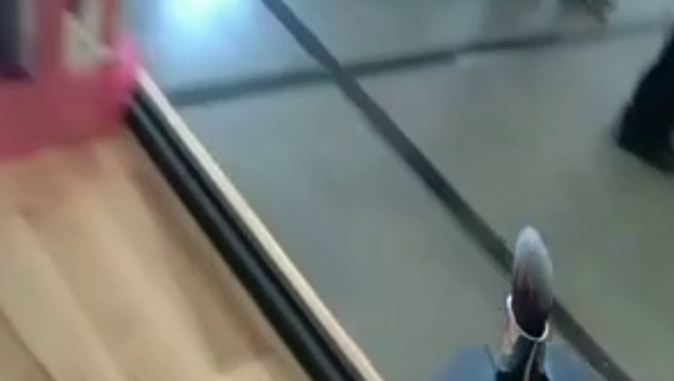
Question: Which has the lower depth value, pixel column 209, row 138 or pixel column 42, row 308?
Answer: pixel column 42, row 308

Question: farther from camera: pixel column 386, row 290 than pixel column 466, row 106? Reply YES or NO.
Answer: NO

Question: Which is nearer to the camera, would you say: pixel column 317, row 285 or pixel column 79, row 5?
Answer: pixel column 79, row 5

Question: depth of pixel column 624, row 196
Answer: approx. 7.1 feet

